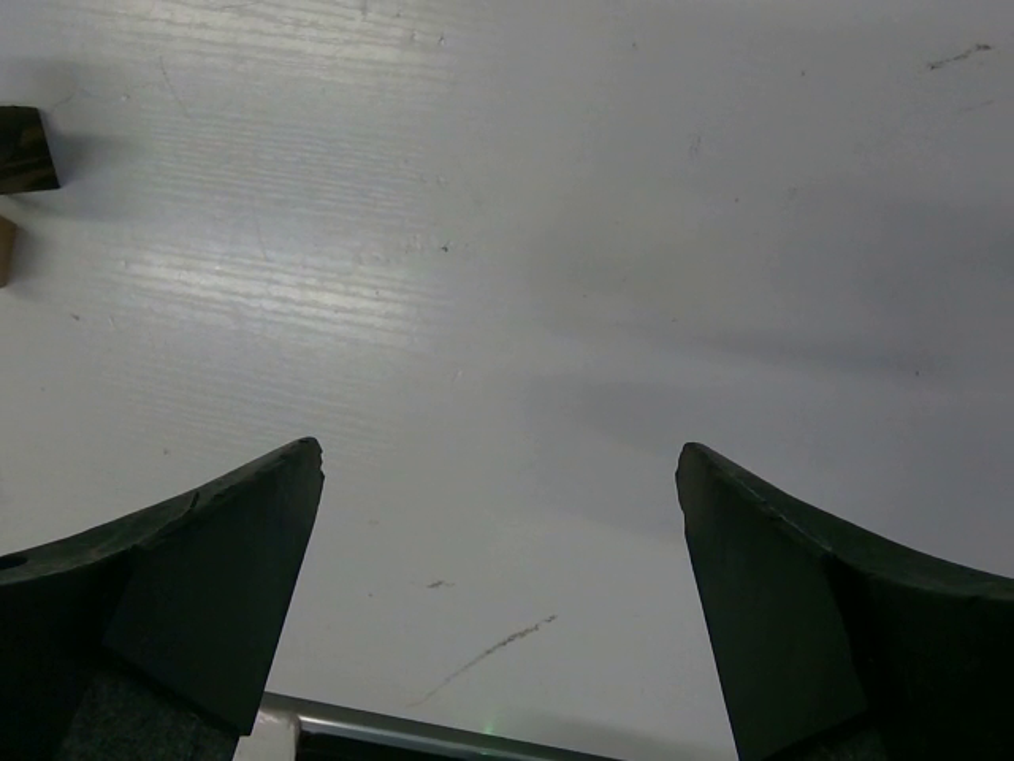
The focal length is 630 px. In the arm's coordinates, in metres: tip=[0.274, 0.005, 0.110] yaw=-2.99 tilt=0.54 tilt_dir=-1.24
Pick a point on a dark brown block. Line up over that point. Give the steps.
Dark brown block: at (26, 162)
Where the gripper would land: (537, 337)
Offset right in the image ≈ -0.186 m
Offset up in the image ≈ 0.067 m
Image right, in the arm's axes = (cos(yaw), sin(yaw)) = (cos(-2.99), sin(-2.99)) = (-0.989, -0.151)
Image up, in the arm's axes = (-sin(yaw), cos(yaw)) = (0.151, -0.989)
Move = offset right × image right + offset up × image up = -0.186 × (-0.989, -0.151) + 0.067 × (0.151, -0.989) = (0.194, -0.038) m
New position = tip + move = (0.274, 0.005) + (0.194, -0.038) = (0.468, -0.033) m
Length of the move = √(0.194² + (-0.038)²) = 0.198 m
Lined up before the move (within 0.02 m)? 0.198 ≥ 0.02, so no
